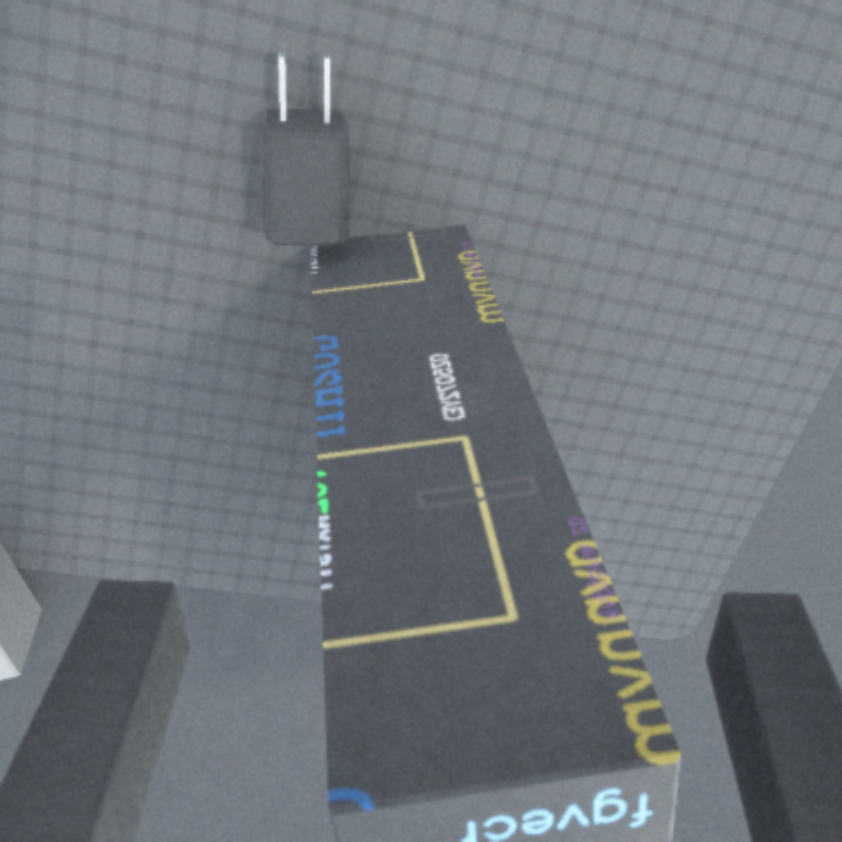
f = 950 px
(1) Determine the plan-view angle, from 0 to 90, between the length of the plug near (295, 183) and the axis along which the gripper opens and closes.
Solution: ~87°
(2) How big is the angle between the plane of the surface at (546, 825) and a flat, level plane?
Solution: ~0°
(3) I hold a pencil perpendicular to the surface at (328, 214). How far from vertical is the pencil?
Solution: ~2°
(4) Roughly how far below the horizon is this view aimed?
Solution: ~57°
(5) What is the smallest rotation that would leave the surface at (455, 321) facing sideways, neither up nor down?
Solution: ~0°
